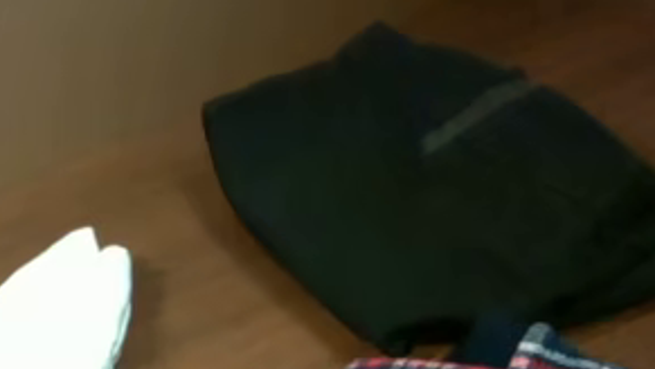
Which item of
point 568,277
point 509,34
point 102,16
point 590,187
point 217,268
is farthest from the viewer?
point 509,34

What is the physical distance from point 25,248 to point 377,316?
0.270 m

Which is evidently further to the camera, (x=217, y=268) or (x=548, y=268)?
(x=217, y=268)

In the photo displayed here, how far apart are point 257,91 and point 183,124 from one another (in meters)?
0.140

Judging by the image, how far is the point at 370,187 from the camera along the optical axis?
1.260 ft

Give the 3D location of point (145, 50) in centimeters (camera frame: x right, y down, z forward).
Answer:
(-14.5, -10.7, 57.1)

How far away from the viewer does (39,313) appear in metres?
0.359

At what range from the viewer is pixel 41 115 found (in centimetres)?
54.9

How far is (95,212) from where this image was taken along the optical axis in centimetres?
49.6

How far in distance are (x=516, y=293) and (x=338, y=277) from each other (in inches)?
3.01

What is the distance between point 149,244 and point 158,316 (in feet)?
0.249

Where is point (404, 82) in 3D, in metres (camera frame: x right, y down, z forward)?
(0.041, -0.059, 0.443)

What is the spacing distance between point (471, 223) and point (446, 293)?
42 mm

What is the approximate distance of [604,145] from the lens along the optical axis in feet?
1.213

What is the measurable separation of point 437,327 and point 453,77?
0.548ft

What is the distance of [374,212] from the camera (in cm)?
37.0

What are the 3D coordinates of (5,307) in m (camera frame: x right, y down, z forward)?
(-0.174, 0.067, 0.371)

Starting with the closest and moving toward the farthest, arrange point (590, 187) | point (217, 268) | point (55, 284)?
point (590, 187) → point (55, 284) → point (217, 268)

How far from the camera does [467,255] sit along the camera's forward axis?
0.334 metres

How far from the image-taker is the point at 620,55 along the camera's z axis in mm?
544

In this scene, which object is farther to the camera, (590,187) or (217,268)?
(217,268)

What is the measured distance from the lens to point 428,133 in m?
0.404

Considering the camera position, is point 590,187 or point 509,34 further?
point 509,34
